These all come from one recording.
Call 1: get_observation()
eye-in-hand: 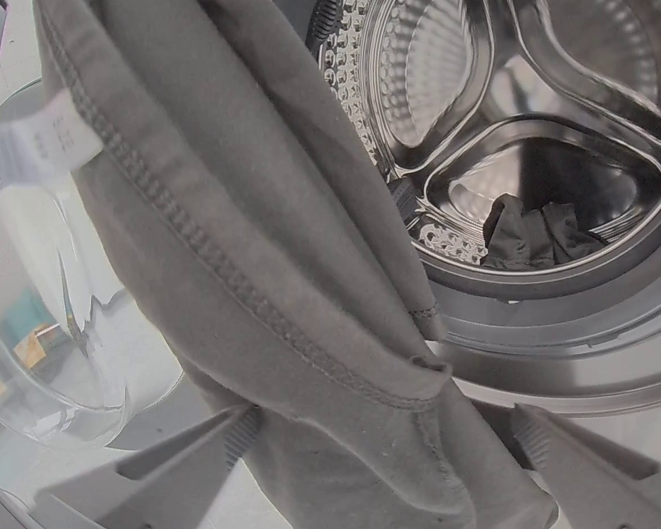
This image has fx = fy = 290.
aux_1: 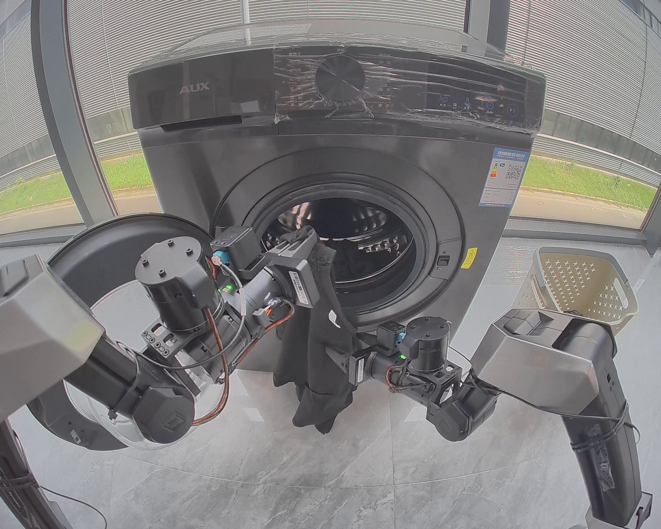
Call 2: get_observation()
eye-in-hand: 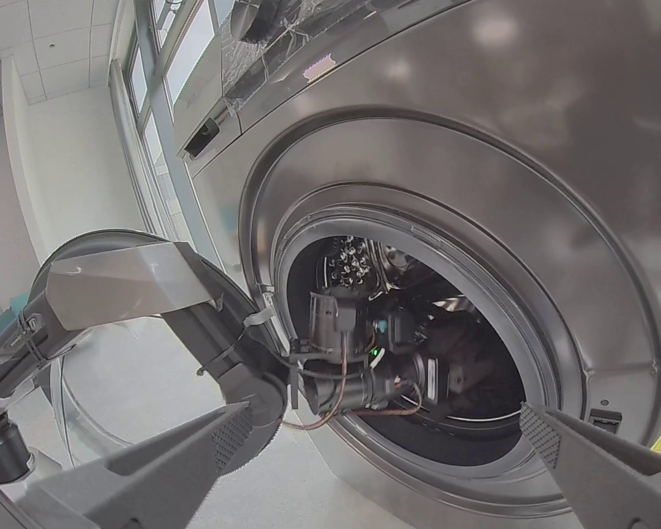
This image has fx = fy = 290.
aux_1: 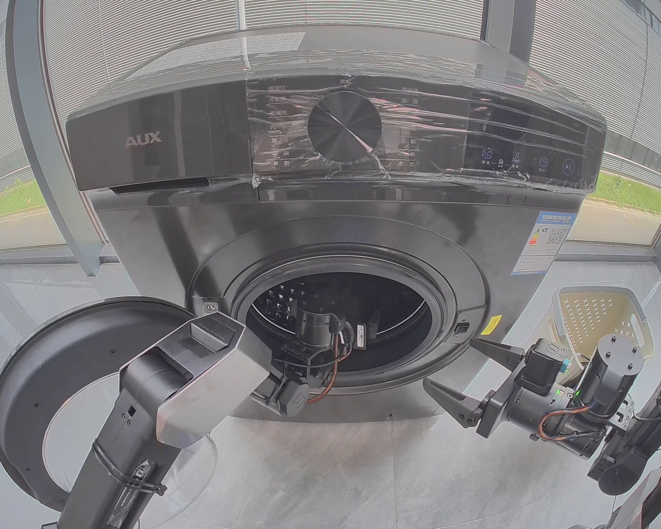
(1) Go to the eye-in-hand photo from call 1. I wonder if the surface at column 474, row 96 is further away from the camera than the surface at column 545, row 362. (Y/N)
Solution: Y
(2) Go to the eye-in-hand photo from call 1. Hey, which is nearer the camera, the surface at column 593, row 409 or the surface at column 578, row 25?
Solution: the surface at column 593, row 409
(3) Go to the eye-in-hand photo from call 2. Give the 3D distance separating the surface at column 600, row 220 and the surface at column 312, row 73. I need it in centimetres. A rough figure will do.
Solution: 18cm
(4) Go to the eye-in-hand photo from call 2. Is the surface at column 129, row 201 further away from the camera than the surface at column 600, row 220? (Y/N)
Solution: Y
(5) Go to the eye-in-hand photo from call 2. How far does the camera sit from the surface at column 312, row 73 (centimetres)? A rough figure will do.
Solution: 17cm
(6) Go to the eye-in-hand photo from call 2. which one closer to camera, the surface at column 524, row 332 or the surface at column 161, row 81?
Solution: the surface at column 524, row 332
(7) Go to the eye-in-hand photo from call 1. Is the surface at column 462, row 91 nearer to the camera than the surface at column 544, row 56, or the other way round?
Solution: the surface at column 544, row 56
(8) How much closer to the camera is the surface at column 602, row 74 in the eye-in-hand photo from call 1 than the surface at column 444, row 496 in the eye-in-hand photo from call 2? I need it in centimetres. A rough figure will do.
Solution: 9cm
